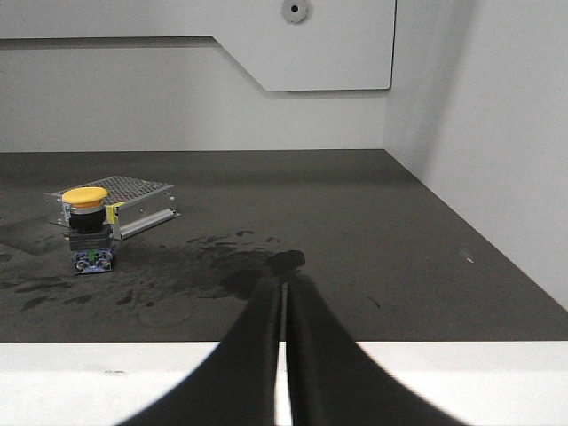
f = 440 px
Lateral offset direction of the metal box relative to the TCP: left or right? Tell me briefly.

Going by the photo, left.

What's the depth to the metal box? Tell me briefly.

About 51.4 centimetres.

